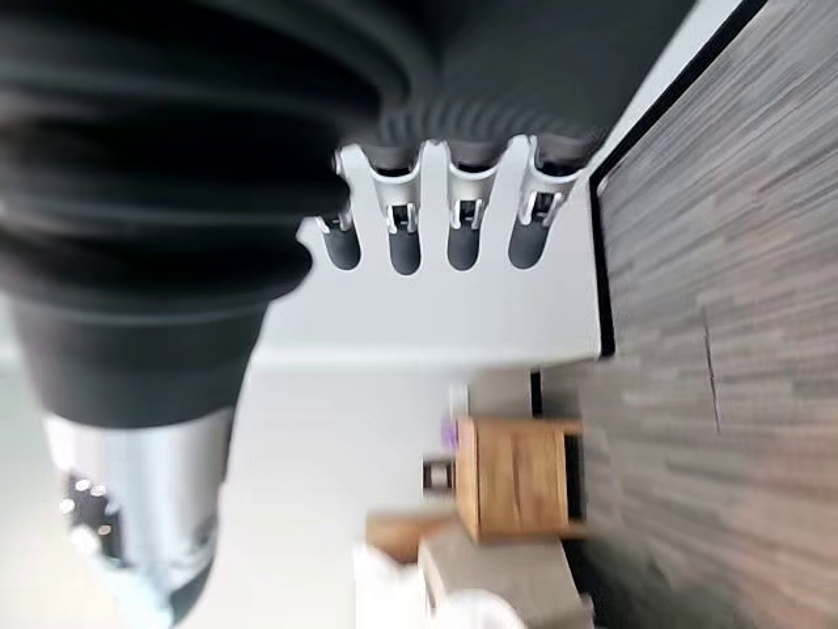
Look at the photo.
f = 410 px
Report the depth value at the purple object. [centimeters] The purple object sits about 166.9cm away.
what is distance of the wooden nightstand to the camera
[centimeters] Looks like 141.2cm.
